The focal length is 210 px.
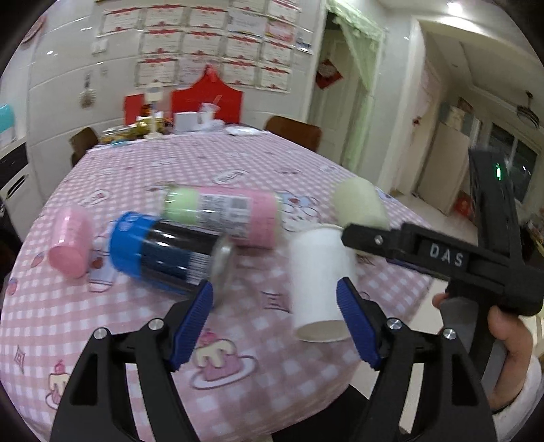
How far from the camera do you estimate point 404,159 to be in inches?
81.60

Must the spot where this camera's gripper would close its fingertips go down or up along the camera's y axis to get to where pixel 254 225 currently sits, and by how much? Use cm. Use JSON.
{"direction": "up", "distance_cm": 3.7}

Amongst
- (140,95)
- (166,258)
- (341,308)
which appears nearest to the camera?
(341,308)

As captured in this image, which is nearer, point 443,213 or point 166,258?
point 166,258

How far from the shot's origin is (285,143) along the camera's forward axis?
77.7 centimetres

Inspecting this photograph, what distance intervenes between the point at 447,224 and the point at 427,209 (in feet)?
1.403

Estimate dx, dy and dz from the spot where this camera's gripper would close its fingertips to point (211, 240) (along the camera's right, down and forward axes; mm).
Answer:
(-47, -25, 25)

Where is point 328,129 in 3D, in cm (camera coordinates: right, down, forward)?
(63.9, -115.4, 221.1)

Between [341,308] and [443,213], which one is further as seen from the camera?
[443,213]

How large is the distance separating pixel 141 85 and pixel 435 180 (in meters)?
3.874

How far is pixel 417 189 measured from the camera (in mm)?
2962

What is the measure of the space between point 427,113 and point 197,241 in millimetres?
3434

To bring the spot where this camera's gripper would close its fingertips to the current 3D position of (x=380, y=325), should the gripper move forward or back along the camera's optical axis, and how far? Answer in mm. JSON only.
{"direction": "back", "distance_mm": 59}

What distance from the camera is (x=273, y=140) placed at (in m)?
0.785

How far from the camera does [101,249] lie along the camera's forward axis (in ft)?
0.652

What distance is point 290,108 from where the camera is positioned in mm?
1448

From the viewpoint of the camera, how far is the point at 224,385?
0.391 feet

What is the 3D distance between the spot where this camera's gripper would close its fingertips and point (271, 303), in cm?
7.2

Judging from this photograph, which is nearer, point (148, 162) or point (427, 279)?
point (427, 279)

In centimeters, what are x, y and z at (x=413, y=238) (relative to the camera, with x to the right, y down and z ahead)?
(7.0, 0.5, 8.9)

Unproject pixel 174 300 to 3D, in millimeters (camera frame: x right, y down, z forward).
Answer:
(-93, 68, 173)

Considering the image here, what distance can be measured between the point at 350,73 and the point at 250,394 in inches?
102.10

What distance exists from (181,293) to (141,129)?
34.17 inches

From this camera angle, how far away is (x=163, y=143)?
0.606m

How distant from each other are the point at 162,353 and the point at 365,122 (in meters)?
2.428

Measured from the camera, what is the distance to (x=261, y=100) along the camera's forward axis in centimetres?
130.1

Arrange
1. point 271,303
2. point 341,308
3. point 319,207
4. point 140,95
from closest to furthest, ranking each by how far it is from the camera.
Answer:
1. point 341,308
2. point 271,303
3. point 319,207
4. point 140,95
